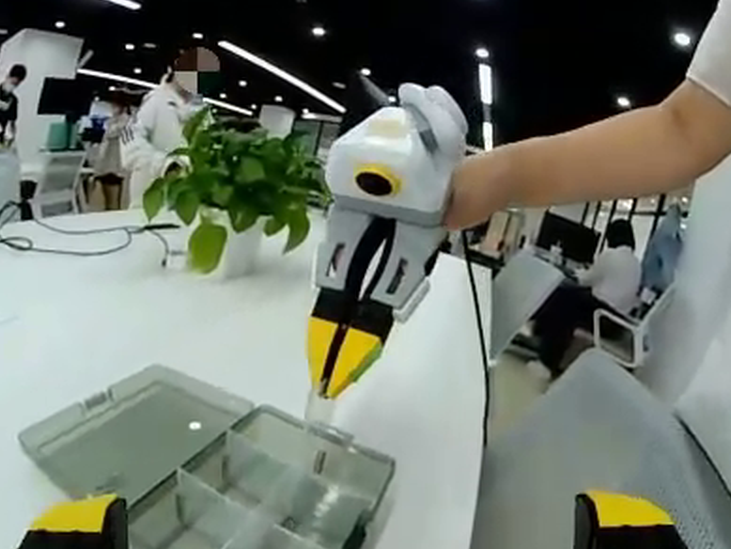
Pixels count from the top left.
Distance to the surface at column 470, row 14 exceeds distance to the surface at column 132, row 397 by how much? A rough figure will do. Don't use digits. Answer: two hundred ninety-three centimetres
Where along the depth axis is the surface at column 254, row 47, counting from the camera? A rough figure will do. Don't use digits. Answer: four hundred fifty-two centimetres
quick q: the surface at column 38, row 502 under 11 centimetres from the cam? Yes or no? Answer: no
